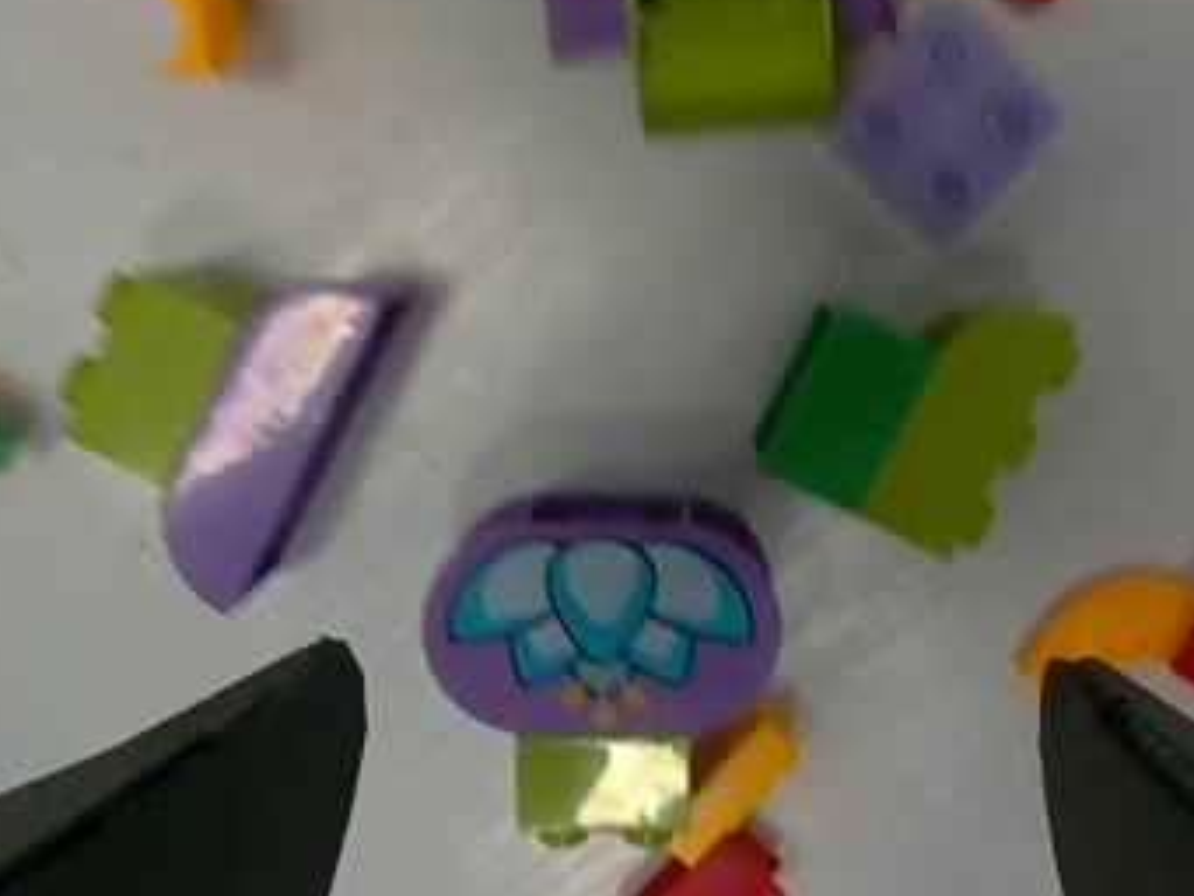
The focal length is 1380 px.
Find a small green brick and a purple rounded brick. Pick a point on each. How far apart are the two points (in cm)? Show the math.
Small green brick: at (845, 400), depth ≈ 23.7 cm
Purple rounded brick: at (589, 614), depth ≈ 24.1 cm
Difference in the image plane ≈ 5.8 cm
Depth difference = 24.1 − 23.7 = 0.4 cm
Straight-line distance = √(difference in the image plane² + depth difference²) = √(5.8² + 0.4²) = 5.8 cm
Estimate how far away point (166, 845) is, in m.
0.10
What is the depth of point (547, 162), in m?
0.26
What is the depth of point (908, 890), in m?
0.29
